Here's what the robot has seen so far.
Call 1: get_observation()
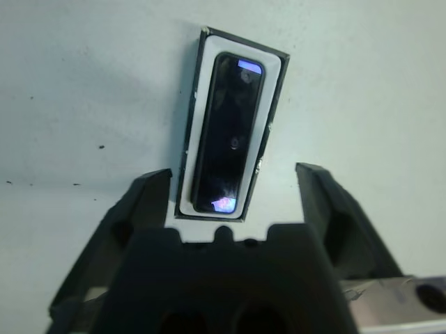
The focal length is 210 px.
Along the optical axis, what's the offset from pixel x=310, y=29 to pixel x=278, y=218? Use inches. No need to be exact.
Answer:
Around 2 inches, I think.
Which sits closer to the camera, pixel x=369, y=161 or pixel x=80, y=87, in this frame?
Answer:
It looks like pixel x=80, y=87 is nearer.
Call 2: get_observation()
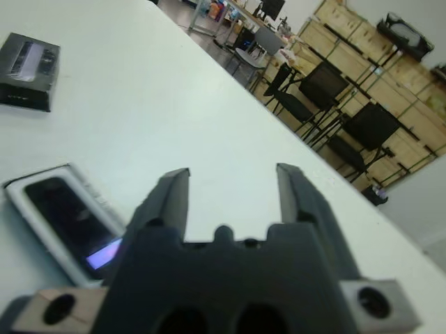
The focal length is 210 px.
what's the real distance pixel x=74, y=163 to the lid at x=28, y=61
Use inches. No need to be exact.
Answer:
About 6 inches, straight-line.
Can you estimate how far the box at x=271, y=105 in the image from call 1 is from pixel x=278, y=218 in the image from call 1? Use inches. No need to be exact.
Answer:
It comes to 4 inches.
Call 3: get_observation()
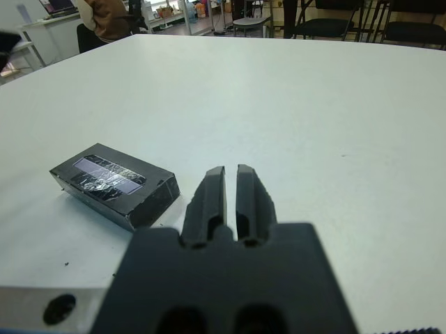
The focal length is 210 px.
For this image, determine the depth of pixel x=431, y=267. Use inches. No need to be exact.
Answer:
It's 5 inches away.
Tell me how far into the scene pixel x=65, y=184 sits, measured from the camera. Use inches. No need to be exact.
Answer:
It's 8 inches away.
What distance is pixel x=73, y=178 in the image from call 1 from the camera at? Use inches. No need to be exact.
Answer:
Pixel x=73, y=178 in the image from call 1 sits about 5 inches away.
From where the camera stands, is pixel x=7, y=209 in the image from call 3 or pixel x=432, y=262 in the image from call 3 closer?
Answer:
Closer: pixel x=432, y=262 in the image from call 3
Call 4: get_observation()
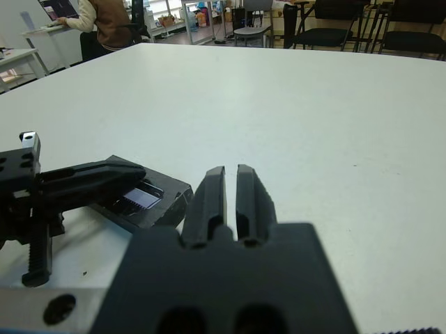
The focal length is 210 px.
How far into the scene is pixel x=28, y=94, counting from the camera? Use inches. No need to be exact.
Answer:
21 inches from the camera.
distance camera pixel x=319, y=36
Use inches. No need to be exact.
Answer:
Depth: 76 inches.
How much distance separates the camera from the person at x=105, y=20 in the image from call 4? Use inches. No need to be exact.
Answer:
Somewhere near 68 inches.
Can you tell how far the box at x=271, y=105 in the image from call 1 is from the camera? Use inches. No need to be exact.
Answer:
The depth is 5 inches.
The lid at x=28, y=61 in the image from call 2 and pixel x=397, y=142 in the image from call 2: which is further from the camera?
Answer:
Pixel x=397, y=142 in the image from call 2, by depth.
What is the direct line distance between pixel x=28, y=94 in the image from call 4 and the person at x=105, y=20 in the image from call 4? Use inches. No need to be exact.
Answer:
Roughly 69 inches in a straight line.
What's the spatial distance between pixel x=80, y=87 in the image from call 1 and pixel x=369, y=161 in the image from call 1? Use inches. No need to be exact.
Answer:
roughly 9 inches
